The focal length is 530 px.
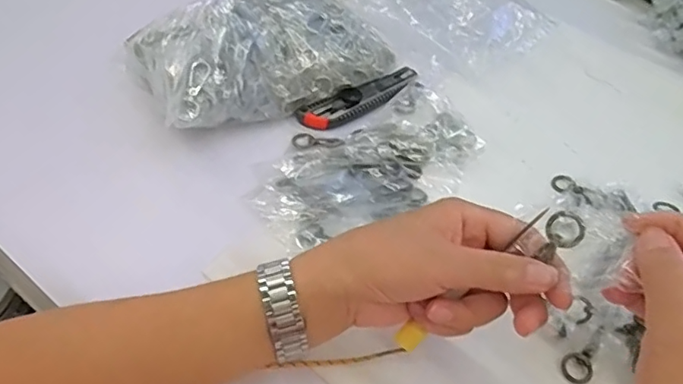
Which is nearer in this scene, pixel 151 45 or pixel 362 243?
pixel 362 243

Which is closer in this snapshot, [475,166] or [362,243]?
[362,243]

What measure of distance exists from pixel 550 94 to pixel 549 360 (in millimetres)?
328

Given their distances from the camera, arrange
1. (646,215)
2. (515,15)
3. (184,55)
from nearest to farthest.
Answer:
(646,215) < (184,55) < (515,15)

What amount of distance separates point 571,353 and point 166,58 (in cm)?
42.6

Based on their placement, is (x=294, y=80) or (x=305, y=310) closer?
(x=305, y=310)

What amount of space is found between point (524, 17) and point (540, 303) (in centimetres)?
44.4

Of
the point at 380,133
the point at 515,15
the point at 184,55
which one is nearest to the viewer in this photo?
the point at 184,55

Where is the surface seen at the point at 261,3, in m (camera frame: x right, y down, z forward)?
(-0.079, -0.187, 0.531)

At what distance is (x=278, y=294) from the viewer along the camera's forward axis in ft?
1.052

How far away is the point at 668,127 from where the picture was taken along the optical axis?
1.943ft

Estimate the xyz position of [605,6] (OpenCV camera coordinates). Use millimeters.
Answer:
(373, -262, 753)

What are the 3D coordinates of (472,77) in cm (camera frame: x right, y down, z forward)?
(15.0, -13.0, 60.9)

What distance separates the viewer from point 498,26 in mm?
634

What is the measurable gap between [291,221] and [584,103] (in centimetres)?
37.7

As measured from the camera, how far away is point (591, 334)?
0.405m

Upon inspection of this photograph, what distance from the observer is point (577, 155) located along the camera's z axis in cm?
55.6

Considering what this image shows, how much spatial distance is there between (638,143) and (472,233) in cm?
34.0

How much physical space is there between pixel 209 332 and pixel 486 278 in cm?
16.8

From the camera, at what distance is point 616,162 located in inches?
21.81

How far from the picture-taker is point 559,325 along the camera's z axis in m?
0.407

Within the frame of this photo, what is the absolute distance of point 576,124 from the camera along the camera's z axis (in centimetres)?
58.9

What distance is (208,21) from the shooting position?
1.629 ft
